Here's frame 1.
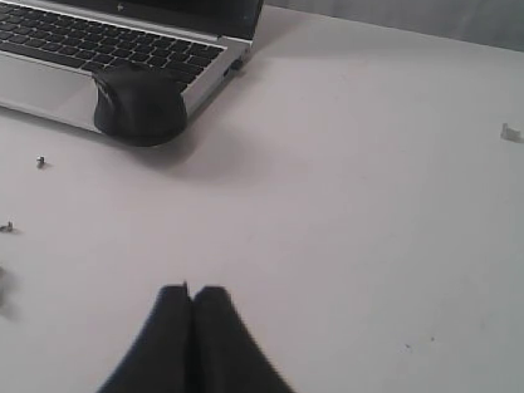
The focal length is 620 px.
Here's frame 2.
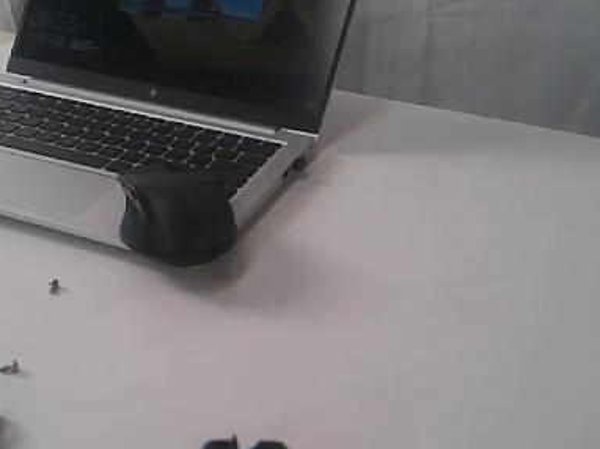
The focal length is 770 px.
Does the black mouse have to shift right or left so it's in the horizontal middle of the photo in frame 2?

Right

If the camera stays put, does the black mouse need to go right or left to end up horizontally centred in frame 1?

Right

